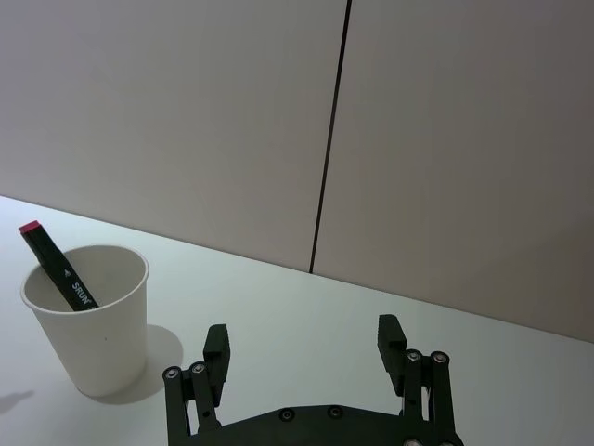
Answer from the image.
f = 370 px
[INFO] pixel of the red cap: [31, 227]
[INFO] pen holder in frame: Yes
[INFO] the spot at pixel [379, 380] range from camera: 37.7 cm
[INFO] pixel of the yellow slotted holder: Not in this picture
